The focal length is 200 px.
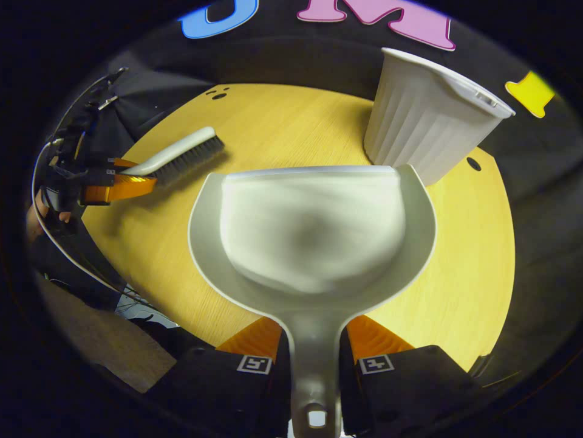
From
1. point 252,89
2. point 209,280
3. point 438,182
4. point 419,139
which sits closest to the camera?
point 209,280

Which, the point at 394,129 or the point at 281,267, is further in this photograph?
the point at 394,129

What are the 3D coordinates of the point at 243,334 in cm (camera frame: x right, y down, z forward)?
(-3.3, 8.2, 10.0)

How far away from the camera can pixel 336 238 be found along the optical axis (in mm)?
165

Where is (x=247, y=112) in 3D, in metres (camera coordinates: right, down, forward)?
(-0.133, -0.337, 0.465)

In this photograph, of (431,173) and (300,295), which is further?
(431,173)

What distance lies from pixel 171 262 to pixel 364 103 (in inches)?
26.81

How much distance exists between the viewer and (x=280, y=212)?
7.08 inches

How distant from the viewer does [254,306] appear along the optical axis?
12.1 centimetres

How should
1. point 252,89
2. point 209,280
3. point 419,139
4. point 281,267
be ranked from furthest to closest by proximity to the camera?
point 252,89, point 419,139, point 281,267, point 209,280

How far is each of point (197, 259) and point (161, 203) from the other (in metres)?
0.304

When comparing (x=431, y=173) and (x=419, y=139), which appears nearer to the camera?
(x=419, y=139)

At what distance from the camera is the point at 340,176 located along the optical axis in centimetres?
17.5

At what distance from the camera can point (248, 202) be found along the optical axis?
19.0 cm

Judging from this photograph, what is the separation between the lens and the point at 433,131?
0.186 metres

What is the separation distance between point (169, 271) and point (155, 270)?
3.8cm

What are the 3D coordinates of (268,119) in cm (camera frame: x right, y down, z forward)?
(-6.6, -29.0, 44.2)

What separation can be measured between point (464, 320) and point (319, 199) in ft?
1.185

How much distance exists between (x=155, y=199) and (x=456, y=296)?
0.638 metres

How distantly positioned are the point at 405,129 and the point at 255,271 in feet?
0.936

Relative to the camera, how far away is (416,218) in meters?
0.144

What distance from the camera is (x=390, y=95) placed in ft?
0.648

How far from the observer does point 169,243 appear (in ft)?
1.006
